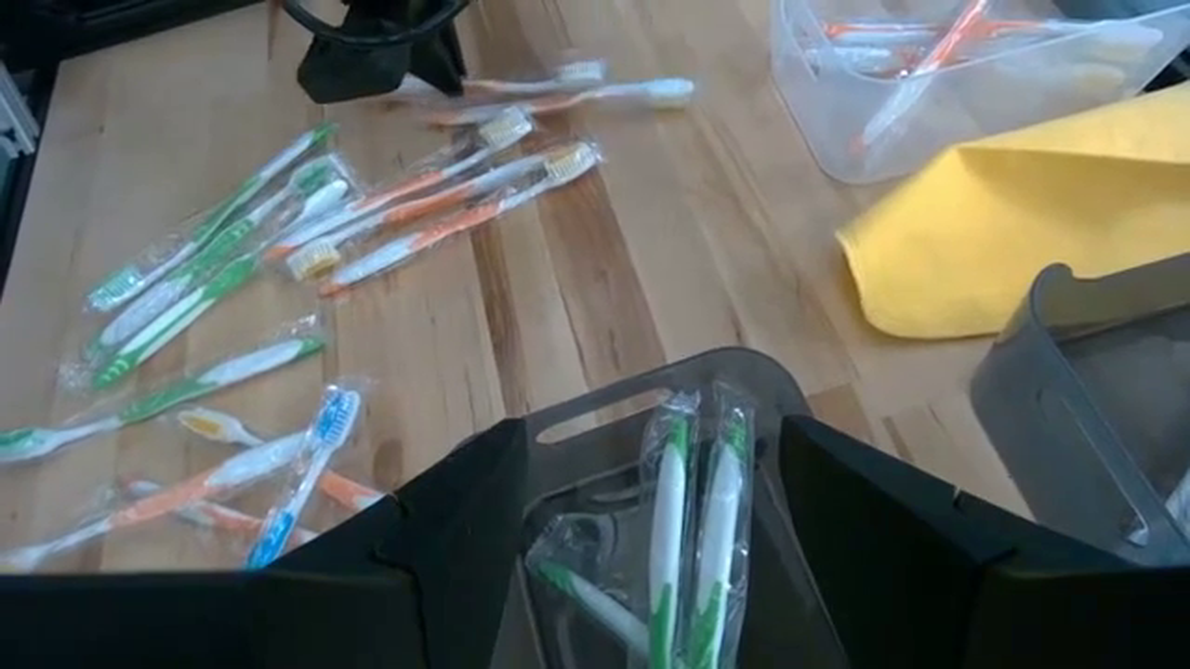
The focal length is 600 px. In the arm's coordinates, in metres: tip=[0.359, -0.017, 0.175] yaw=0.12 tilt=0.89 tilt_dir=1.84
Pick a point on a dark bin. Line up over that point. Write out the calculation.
Dark bin: at (649, 539)
Going straight down, the gripper lands at: (696, 553)
Offset right in the picture ≈ -0.017 m
Offset up in the picture ≈ 0.007 m
Picture right, in the arm's axes = (cos(yaw), sin(yaw)) = (cos(0.12), sin(0.12)) = (0.993, 0.120)
Picture up, in the arm's axes = (-sin(yaw), cos(yaw)) = (-0.120, 0.993)
Move = offset right * picture right + offset up * picture up = -0.017 * (0.993, 0.120) + 0.007 * (-0.120, 0.993) = (-0.018, 0.005) m
Goal = tip + move = (0.359, -0.017) + (-0.018, 0.005) = (0.341, -0.012) m
Distance to move = sqrt((-0.018)^2 + 0.005^2) = 0.019 m
Lined up before moving (within 0.02 m)? 0.019 < 0.02, so yes
